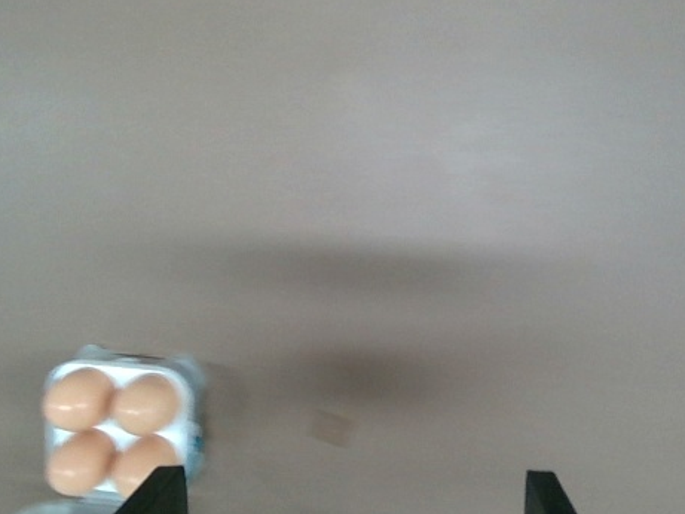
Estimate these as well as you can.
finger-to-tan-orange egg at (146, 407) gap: 0.280 m
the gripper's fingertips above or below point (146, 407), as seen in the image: below
